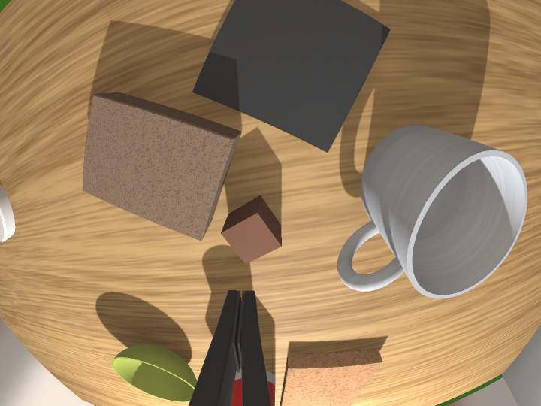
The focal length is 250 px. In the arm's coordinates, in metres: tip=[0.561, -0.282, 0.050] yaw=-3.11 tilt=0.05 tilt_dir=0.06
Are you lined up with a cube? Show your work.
Cube: at (252, 230)
Spot straight below the gripper: (255, 230)
Error right in the picture: about -0.002 m
Error up in the picture: about 0.000 m
Picture right, in the arm's axes = (cos(yaw), sin(yaw)) = (cos(-3.11), sin(-3.11)) = (-1.000, -0.032)
Picture up, in the arm's axes = (-sin(yaw), cos(yaw)) = (0.032, -1.000)
Move = error right * picture right + error up * picture up = -0.002 * (-1.000, -0.032) + 0.000 * (0.032, -1.000) = (0.002, 0.000) m
New position = tip + move = (0.561, -0.282) + (0.002, 0.000) = (0.563, -0.282) m
Distance to move = sqrt(0.002^2 + 0.000^2) = 0.002 m
Lined up (within 0.02 m)? 0.002 < 0.02, so yes
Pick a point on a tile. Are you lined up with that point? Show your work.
Tile: at (292, 64)
Spot straight below the gripper: (255, 230)
Error right in the picture: about 0.022 m
Error up in the picture: about 0.102 m
Picture right, in the arm's axes = (cos(yaw), sin(yaw)) = (cos(-3.11), sin(-3.11)) = (-1.000, -0.032)
Picture up, in the arm's axes = (-sin(yaw), cos(yaw)) = (0.032, -1.000)
Move = error right * picture right + error up * picture up = 0.022 * (-1.000, -0.032) + 0.102 * (0.032, -1.000) = (-0.019, -0.103) m
New position = tip + move = (0.561, -0.282) + (-0.019, -0.103) = (0.542, -0.385) m
Distance to move = sqrt((-0.019)^2 + (-0.103)^2) = 0.105 m
Lined up (within 0.02 m)? 0.105 >= 0.02, so no
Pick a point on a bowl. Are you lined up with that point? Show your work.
Bowl: at (155, 376)
Spot straight below the gripper: (255, 230)
Error right in the picture: about -0.159 m
Error up in the picture: about -0.266 m
Picture right, in the arm's axes = (cos(yaw), sin(yaw)) = (cos(-3.11), sin(-3.11)) = (-1.000, -0.032)
Picture up, in the arm's axes = (-sin(yaw), cos(yaw)) = (0.032, -1.000)
Move = error right * picture right + error up * picture up = -0.159 * (-1.000, -0.032) + (-0.266) * (0.032, -1.000) = (0.150, 0.271) m
New position = tip + move = (0.561, -0.282) + (0.150, 0.271) = (0.711, -0.011) m
Distance to move = sqrt(0.150^2 + 0.271^2) = 0.310 m
Lined up (within 0.02 m)? 0.310 >= 0.02, so no
